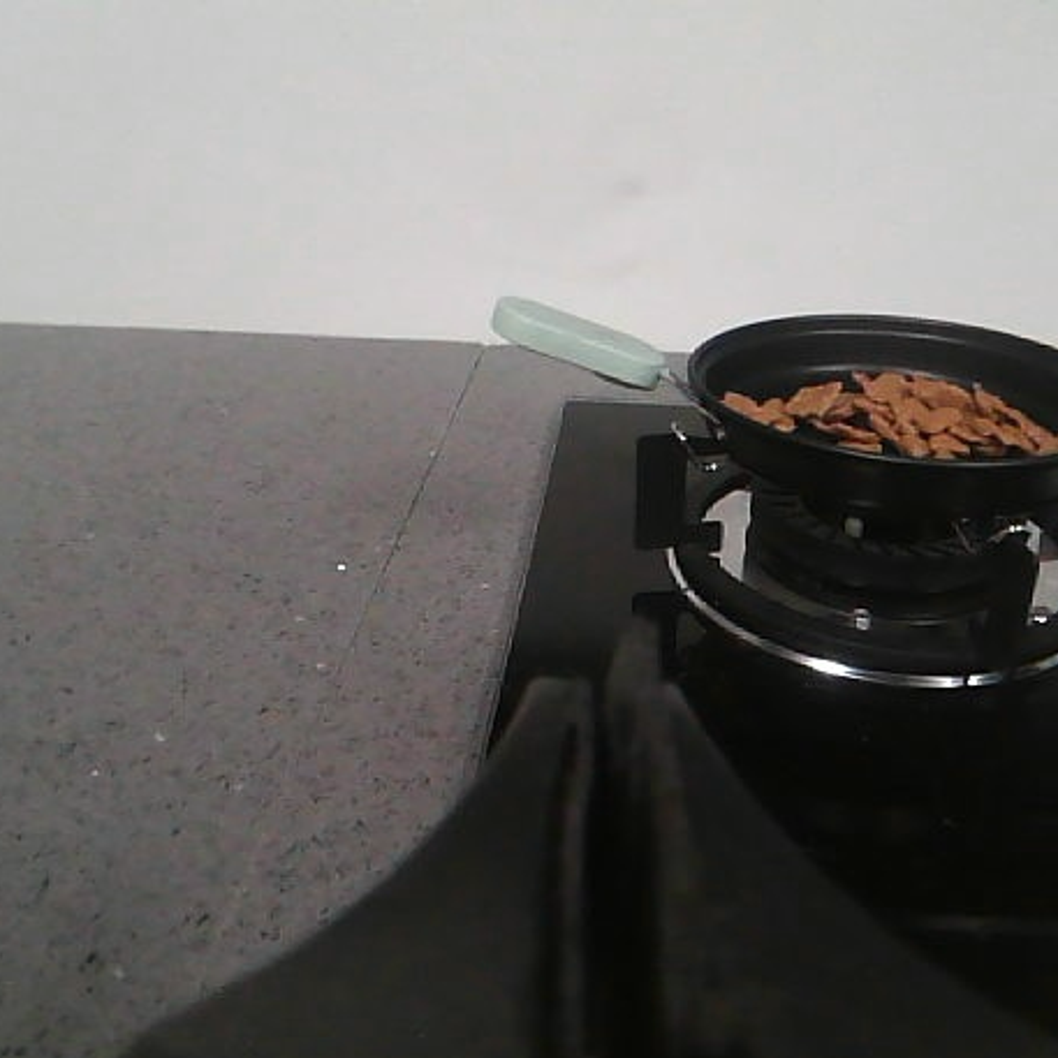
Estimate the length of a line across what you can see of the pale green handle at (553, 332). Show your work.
Actual size ≈ 6.5 cm
Edge pixels: (493, 310), (664, 374)
Size in pixels = √((664 − 493)² + (374 − 310)²) = 183 px
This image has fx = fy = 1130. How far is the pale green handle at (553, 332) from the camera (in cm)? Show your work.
Depth = focal length × actual size ÷ size in pixels = 1130 × 6.5 ÷ 183 = 40.1 cm
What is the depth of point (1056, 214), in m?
0.678
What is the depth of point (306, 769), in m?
0.366
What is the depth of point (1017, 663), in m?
0.408
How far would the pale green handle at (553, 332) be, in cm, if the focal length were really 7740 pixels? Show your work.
Depth = focal length × actual size ÷ size in pixels = 7740 × 6.5 ÷ 183 = 274.9 cm
